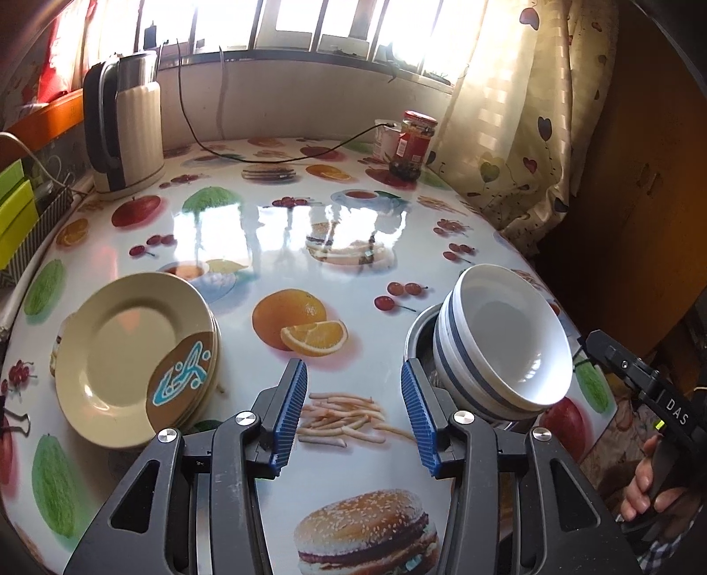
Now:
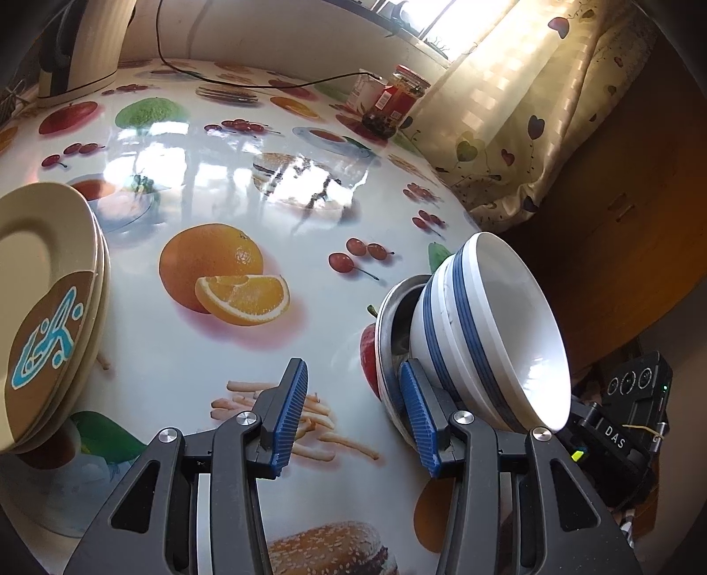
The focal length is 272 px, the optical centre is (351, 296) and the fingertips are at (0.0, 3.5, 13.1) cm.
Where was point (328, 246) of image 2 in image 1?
[373, 292]
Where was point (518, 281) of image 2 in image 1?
[523, 296]
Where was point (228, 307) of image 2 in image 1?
[305, 345]
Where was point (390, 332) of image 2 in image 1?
[416, 350]
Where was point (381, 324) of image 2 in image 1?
[409, 345]
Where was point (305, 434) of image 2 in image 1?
[363, 425]
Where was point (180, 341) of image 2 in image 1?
[275, 370]
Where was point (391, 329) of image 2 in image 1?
[416, 348]
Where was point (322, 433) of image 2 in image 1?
[376, 424]
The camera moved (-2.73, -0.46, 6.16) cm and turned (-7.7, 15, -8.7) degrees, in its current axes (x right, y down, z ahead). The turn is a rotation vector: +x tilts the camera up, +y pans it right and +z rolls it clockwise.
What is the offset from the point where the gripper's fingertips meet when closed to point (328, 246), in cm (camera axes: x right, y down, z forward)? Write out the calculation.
Same point in image 1: (373, 292)
Lens distortion: small
Without the rotation = (373, 292) rotated by (7.7, -15, 8.7) degrees = (304, 253)
Disparity in x = 304 − 328 = -24 px
Pixels from centre = 304 − 351 = -47 px
Depth = (focal length × move right − pixels from centre × move ahead) ÷ disparity = (272 × (-2.73) − (-47) × 6.16) ÷ (-24) = (-742.56 − (-289.52)) ÷ (-24) = -453.04 ÷ (-24) = 18.9 cm
Right of the camera = (x − centre x) × depth ÷ focal length = (328 − 351) × 18.9 ÷ 272 = -1.6 cm
Down from the camera = (y − centre y) × depth ÷ focal length = (246 − 296) × 18.9 ÷ 272 = -3.5 cm
From the fingertips = (right, down, depth) − fingertips = (-1.6, -3.5, 18.9) − (0.0, 3.5, 13.1) = (-1.6, -7.0, 5.8) cm
Is that point where the fingertips would close? no
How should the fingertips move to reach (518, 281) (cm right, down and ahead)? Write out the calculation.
Same point in image 1: (523, 296)
Lens distortion: large, but it mostly cancels out here
Without the rotation = (523, 296) rotated by (7.7, -15, 8.7) degrees = (437, 279)
Disparity in x = 437 − 518 = -81 px
Pixels from centre = 437 − 351 = 86 px
Depth = (focal length × move right − pixels from centre × move ahead) ÷ disparity = (272 × (-2.73) − 86 × 6.16) ÷ (-81) = (-742.56 − 529.76) ÷ (-81) = -1272.32 ÷ (-81) = 15.7 cm
Right of the camera ≈ 11.2 cm
Down from the camera ≈ -1.0 cm
From the fingertips = (right, down, depth) − fingertips = (11.2, -1.0, 15.7) − (0.0, 3.5, 13.1) = (11.2, -4.5, 2.6) cm
Is that point where the fingertips would close? no
